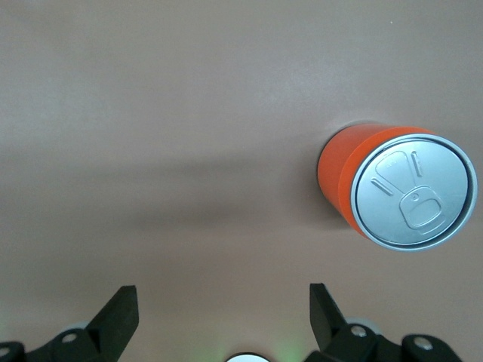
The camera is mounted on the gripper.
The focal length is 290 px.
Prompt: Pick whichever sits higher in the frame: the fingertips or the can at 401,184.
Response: the can at 401,184

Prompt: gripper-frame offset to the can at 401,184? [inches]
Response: right: 8.8 in, up: 1.2 in, forward: 8.9 in

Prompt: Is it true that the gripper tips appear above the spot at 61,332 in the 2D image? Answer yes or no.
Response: yes

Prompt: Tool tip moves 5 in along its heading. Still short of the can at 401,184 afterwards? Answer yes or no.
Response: yes

